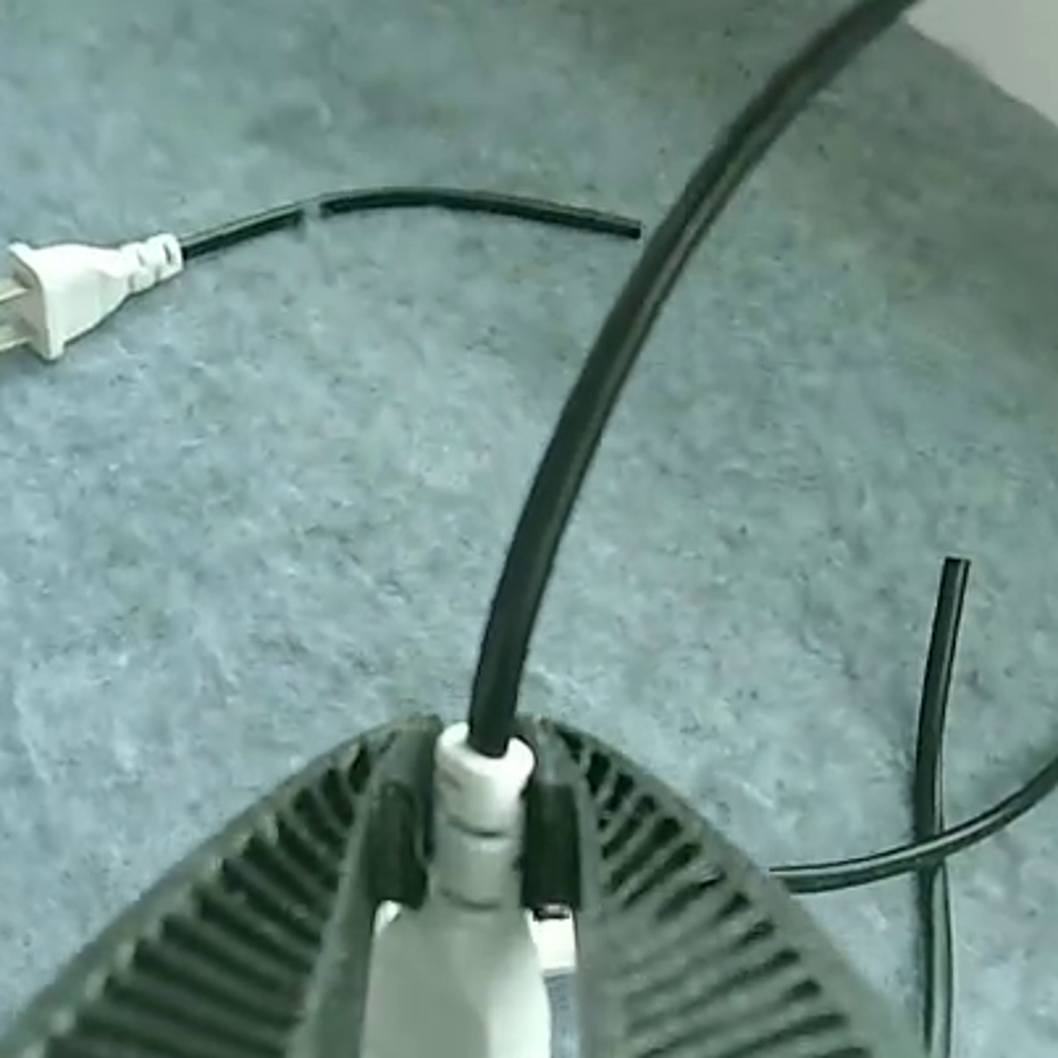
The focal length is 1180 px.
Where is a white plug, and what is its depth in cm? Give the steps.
Pixel: (59, 292)
Edge pixels: (67, 246), (73, 338)
Apparent size = √((73 - 67)² + (338 - 246)²) = 92 px
Physical size ≈ 2.0 cm
Depth = focal length × physical size / apparent size = 1180 × 2.0 / 92 = 25.7 cm
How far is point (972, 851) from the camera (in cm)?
25.3
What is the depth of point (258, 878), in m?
0.095
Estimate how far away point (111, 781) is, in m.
0.220
